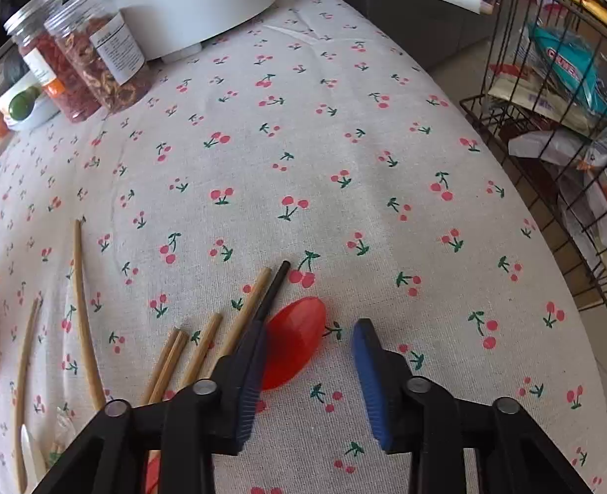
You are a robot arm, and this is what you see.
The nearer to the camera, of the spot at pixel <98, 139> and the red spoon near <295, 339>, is the red spoon near <295, 339>.
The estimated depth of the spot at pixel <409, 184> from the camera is 15.2 centimeters.
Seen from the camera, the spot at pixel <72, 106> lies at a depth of 21.0 centimeters.
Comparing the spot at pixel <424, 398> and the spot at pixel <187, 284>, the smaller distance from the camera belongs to the spot at pixel <424, 398>.
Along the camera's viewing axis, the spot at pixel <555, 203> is 24.2 centimeters out.
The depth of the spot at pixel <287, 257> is 14.4 centimeters.
